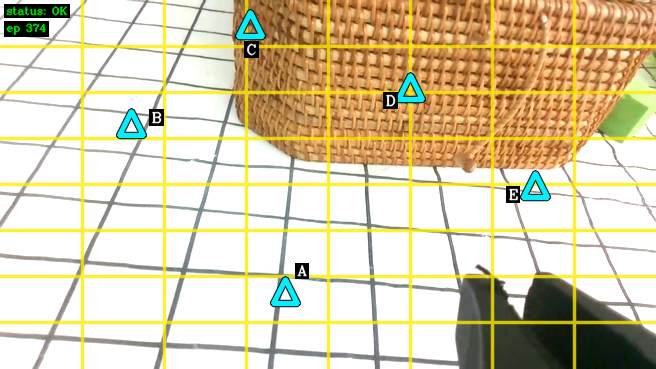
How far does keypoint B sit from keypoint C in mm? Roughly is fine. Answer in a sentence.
I get 106 millimeters.
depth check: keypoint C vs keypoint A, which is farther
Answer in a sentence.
My answer is keypoint C.
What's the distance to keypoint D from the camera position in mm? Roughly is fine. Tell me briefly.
Around 271 millimeters.
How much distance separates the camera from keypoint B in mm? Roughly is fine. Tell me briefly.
Maybe 309 millimeters.
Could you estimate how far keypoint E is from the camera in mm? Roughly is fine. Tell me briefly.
323 millimeters.
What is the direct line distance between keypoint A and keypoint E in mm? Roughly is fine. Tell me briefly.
About 194 millimeters, straight-line.
